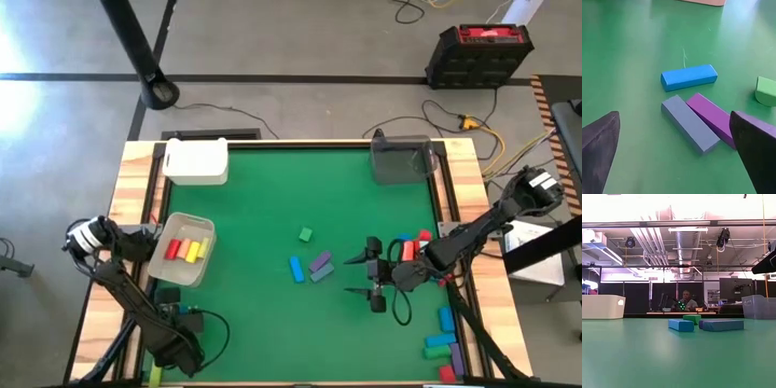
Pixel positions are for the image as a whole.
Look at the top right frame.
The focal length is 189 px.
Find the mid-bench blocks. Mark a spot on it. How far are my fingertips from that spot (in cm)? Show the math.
Where the fingertips would meet: at (680, 121), depth ≈ 10.9 cm
Mid-bench blocks: at (700, 111), depth ≈ 21.6 cm
Forward = object depth − fingertip depth = 21.6 − 10.9 = 10.7 cm
Right of the fingertips ≈ 3.3 cm
Down from the fingertips ≈ 0.6 cm
Straight-line distance = √(forward² + right² + down²) = √(10.7² + 3.3² + 0.6²) = 11.2 cm
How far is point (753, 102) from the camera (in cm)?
25.1
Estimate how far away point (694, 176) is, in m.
0.18
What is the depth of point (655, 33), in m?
0.35
